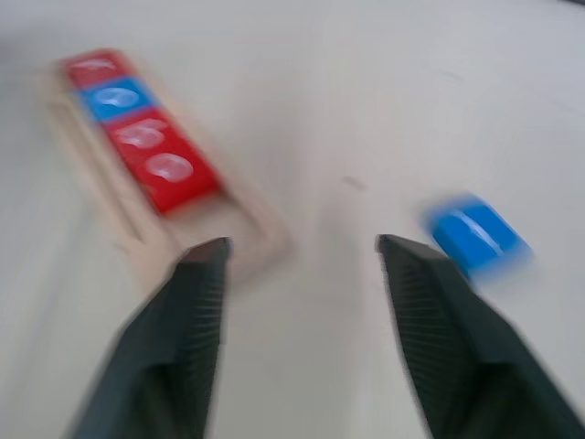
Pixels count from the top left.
> How far does the spot at pixel <317, 239> lie from the point of view of this shot? Roughly is fine. Answer in a sentence.
It's about 153 mm away.
> depth of the spot at pixel <106, 60>
Roughly is fine. Tell me briefly.
200 mm from the camera.
> Is the spot at pixel <409, 198> farther from the camera than the spot at pixel <44, 332>? (Y/N)
Y.
